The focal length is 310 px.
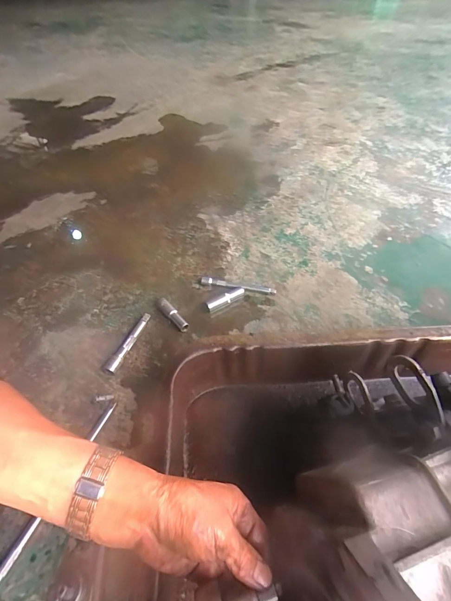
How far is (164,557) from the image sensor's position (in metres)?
0.23

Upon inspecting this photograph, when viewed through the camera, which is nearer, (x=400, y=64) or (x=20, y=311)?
(x=20, y=311)

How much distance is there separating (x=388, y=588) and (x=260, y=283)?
0.50m

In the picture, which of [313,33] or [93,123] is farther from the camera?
[313,33]

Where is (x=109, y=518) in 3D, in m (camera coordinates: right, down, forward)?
(-0.087, 0.163, 0.230)

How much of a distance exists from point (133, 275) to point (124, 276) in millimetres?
20

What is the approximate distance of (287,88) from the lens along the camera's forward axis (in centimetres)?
137.1

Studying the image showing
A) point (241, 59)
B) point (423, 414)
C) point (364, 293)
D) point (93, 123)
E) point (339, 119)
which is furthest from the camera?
point (241, 59)

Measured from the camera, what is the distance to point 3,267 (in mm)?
689

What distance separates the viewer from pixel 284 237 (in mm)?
723

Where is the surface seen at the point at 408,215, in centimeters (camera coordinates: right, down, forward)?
(44.2, -20.5, 74.5)

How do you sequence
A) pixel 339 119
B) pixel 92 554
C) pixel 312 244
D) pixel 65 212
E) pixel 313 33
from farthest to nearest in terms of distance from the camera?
pixel 313 33
pixel 339 119
pixel 65 212
pixel 312 244
pixel 92 554

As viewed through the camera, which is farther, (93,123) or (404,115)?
(93,123)

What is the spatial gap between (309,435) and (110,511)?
0.29m

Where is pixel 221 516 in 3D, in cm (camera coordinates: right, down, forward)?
(-0.3, 16.6, 23.6)

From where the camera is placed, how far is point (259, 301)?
59.6cm

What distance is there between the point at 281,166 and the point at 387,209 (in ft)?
1.11

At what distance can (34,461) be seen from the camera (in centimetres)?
22.9

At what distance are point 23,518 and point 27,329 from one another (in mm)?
313

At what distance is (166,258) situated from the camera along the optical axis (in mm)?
698

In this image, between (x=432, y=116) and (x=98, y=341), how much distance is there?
1292 millimetres

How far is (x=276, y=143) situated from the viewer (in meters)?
1.05

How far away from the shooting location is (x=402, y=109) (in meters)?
1.21
